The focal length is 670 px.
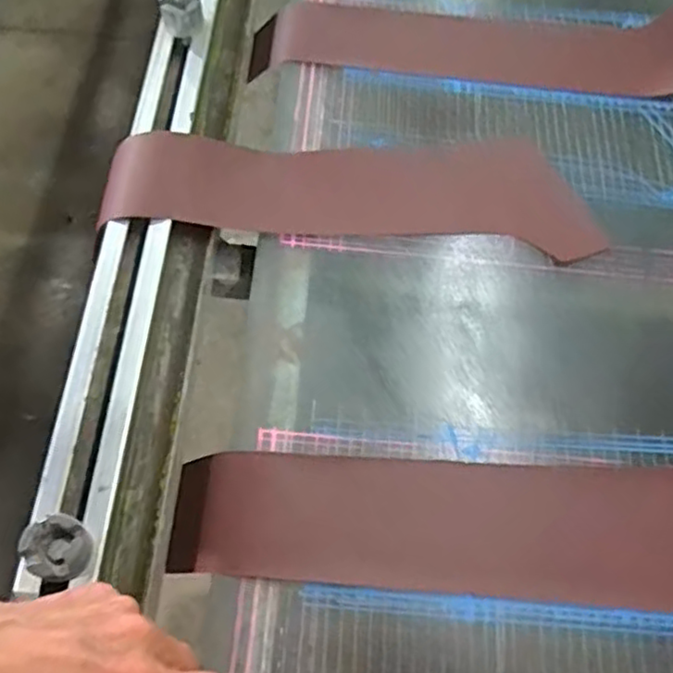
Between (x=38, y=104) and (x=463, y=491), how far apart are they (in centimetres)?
135.4

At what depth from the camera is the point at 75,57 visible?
1.50 metres

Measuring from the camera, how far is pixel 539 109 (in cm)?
66.9

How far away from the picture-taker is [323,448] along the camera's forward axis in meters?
0.51

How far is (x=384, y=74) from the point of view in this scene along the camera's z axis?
670mm

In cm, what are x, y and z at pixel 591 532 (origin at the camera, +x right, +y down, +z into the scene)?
(18.9, 14.6, 50.2)

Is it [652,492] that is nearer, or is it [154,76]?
[652,492]

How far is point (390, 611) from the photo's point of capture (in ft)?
1.53

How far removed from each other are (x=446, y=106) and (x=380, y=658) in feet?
1.62

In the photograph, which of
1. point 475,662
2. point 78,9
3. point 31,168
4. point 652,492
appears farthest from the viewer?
point 78,9

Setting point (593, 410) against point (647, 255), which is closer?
point (593, 410)

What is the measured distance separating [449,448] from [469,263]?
0.17 m

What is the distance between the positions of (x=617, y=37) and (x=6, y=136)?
123.0cm

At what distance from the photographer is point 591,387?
1.814 ft

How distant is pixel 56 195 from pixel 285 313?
1.08 meters

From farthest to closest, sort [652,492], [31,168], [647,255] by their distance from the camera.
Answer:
1. [31,168]
2. [647,255]
3. [652,492]

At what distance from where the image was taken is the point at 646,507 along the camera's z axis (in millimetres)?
508

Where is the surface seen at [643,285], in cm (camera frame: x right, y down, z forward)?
(27.1, -4.5, 59.4)

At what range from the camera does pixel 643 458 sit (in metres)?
0.52

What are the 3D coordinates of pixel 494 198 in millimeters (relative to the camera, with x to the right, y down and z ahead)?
(150, -131, 639)

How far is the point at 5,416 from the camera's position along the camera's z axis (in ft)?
4.91

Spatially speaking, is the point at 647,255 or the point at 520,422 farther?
the point at 647,255

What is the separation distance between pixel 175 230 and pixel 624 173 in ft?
1.40
